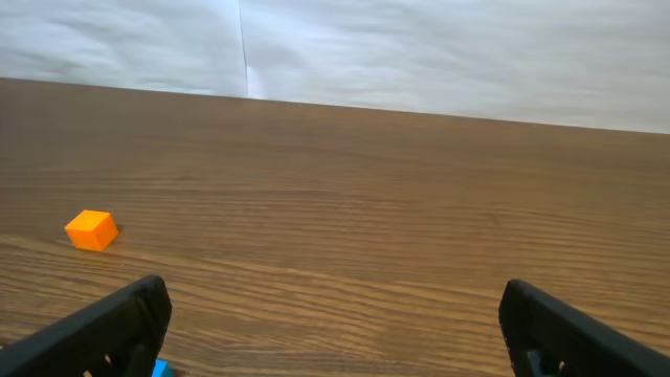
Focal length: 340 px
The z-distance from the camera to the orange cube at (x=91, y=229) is thirty-one centimetres.
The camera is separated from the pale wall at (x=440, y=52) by fifty-four centimetres.
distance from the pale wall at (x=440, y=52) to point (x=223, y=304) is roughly forty-nine centimetres
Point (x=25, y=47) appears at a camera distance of sixty-three centimetres.
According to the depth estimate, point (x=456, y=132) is fifty-five centimetres from the camera.
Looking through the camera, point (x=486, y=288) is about thirty centimetres away.
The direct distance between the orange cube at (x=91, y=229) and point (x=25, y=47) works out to fifty-seven centimetres.
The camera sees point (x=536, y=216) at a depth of thirty-eight centimetres.
